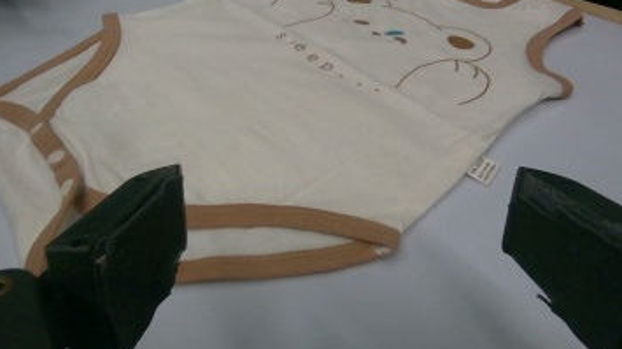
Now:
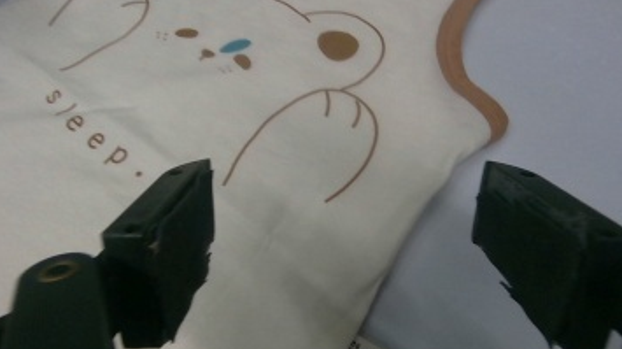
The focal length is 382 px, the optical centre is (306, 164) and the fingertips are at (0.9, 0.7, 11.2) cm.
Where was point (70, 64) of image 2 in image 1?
[289, 23]
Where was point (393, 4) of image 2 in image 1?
[495, 30]
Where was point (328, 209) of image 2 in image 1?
[459, 107]
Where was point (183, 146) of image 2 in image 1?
[368, 68]
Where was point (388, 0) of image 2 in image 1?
[492, 28]
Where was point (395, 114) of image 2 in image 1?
[500, 76]
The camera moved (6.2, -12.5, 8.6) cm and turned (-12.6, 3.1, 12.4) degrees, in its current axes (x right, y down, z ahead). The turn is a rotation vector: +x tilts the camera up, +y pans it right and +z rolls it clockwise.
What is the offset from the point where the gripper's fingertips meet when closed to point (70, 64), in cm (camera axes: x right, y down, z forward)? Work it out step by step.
In image 1: (289, 23)
Lens distortion: small
With the camera's turn undone = (289, 23) rotated by (12.6, -3.1, -12.4) degrees = (222, -73)
Parallax in x = 222 - 70 = 152 px
Pixels from centre = 222 - 306 = -84 px
Depth = (focal length * move right - pixels from centre * move ahead) / parallax = (382 * 6.2 - (-84) * 8.6) / 152 = (2368.4 - (-722.4)) / 152 = 3090.8 / 152 = 20.3 cm
Right of the camera = (x - centre x) * depth / focal length = (70 - 306) * 20.3 / 382 = -12.5 cm
Down from the camera = (y - centre y) * depth / focal length = (64 - 164) * 20.3 / 382 = -5.3 cm
Offset = (right, down, depth) - fingertips = (-12.5, -5.3, 20.3) - (0.9, 0.7, 11.2) = (-13.4, -6.0, 9.1) cm
Would closing now pinch that exact spot? no
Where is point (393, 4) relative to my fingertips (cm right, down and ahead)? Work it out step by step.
In image 1: (495, 30)
Lens distortion: small
With the camera's turn undone = (495, 30) rotated by (12.6, -3.1, -12.4) degrees = (446, -110)
Parallax in y = -110 - 4 = -114 px
Pixels from centre = -110 - 164 = -274 px
Depth = (focal length * move down - pixels from centre * move ahead) / parallax = (382 * (-12.5) - (-274) * 8.6) / (-114) = (-4775 - (-2356.4)) / (-114) = -2418.6 / (-114) = 21.2 cm
Right of the camera = (x - centre x) * depth / focal length = (393 - 306) * 21.2 / 382 = 4.8 cm
Down from the camera = (y - centre y) * depth / focal length = (4 - 164) * 21.2 / 382 = -8.9 cm
Offset = (right, down, depth) - fingertips = (4.8, -8.9, 21.2) - (0.9, 0.7, 11.2) = (3.9, -9.6, 10.0) cm
Would closing now pinch that exact spot? no
